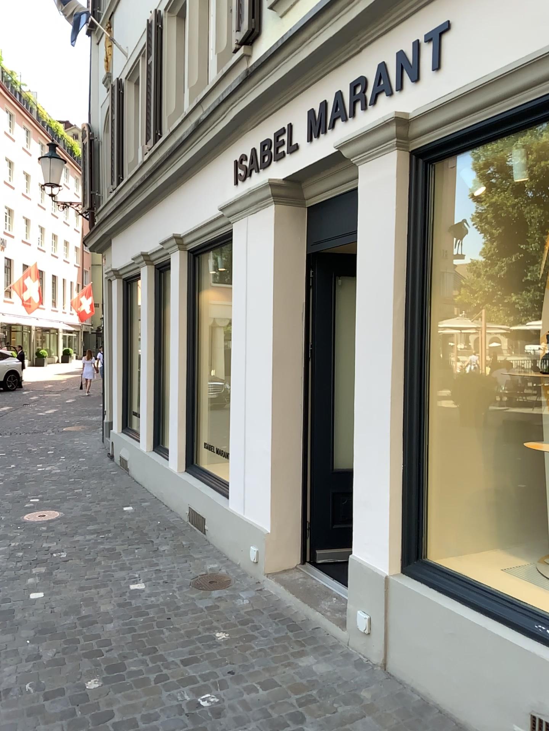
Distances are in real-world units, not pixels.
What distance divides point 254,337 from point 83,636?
7.09ft

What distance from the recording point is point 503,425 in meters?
3.26

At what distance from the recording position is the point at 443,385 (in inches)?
121

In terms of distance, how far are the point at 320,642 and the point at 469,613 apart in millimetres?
1011

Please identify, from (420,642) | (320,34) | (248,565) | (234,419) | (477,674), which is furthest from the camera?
(234,419)

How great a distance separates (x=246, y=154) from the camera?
14.2ft

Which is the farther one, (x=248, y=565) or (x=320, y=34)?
(x=248, y=565)

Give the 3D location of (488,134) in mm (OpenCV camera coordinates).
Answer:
(895, -963, 2561)

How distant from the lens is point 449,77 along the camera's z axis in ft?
8.54

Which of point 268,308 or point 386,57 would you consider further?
point 268,308

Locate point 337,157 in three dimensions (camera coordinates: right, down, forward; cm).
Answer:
(35, -117, 347)

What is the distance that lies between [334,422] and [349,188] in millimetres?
1545

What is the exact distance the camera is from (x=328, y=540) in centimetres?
422

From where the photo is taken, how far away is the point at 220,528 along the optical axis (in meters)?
4.73

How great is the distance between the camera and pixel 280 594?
383cm

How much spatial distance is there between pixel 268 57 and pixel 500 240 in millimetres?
1746

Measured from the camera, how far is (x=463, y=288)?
3115mm

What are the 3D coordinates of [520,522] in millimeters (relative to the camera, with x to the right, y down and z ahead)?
(1334, 869, 3326)

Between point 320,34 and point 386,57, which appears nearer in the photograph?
point 386,57

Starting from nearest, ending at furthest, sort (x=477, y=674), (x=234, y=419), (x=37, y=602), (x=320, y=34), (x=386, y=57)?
(x=477, y=674) < (x=386, y=57) < (x=320, y=34) < (x=37, y=602) < (x=234, y=419)

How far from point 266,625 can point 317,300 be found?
2096 mm

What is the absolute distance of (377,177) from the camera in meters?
3.01

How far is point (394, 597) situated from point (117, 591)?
76.2 inches
